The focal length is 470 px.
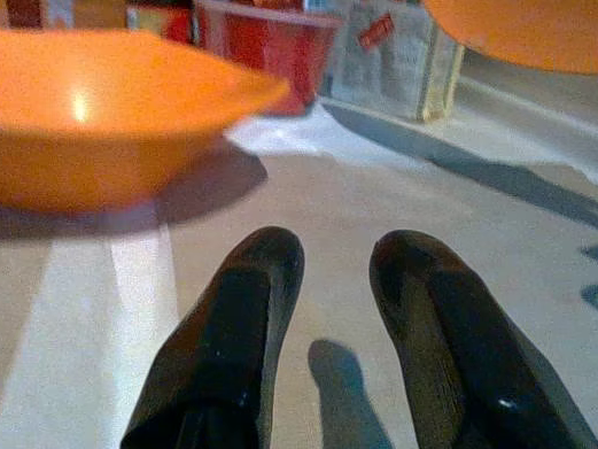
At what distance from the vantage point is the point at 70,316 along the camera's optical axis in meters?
0.146

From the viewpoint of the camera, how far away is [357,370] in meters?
0.145

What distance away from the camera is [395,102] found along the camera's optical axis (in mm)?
456

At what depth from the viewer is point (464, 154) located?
0.379 meters

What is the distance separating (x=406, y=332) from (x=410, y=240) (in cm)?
1.8

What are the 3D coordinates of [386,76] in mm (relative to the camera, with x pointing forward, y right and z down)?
(448, 85, -144)

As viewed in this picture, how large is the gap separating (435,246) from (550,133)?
0.399 m

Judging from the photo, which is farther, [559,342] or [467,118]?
[467,118]

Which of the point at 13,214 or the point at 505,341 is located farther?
the point at 13,214

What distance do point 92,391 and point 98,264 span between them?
59mm

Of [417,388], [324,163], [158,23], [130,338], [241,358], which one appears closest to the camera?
[241,358]

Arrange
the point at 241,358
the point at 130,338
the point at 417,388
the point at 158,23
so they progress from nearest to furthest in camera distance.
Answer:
the point at 241,358
the point at 417,388
the point at 130,338
the point at 158,23

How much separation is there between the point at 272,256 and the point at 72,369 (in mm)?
78

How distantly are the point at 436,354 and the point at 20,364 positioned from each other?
11.4 cm

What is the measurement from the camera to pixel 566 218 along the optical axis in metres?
0.283

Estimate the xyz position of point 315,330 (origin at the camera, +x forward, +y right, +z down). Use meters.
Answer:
(0.158, 0.005, 0.035)

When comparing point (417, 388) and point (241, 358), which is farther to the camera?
point (417, 388)

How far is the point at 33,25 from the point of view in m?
0.410

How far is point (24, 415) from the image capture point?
0.114 metres

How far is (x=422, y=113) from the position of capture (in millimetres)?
451

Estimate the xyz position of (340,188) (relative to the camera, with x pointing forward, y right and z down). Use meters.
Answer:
(0.272, 0.024, -0.021)

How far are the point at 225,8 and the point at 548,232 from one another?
0.902ft

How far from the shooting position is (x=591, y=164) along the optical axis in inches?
14.82
